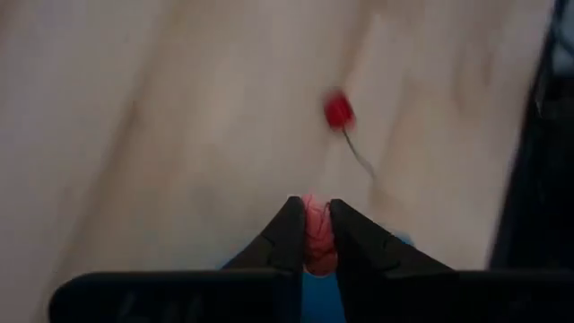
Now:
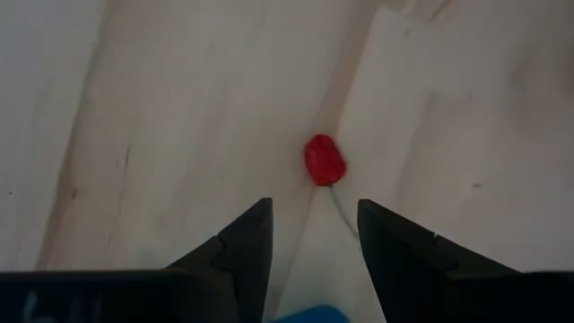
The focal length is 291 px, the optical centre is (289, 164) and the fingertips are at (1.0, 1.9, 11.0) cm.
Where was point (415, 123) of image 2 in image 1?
[397, 93]
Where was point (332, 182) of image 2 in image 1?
[344, 126]
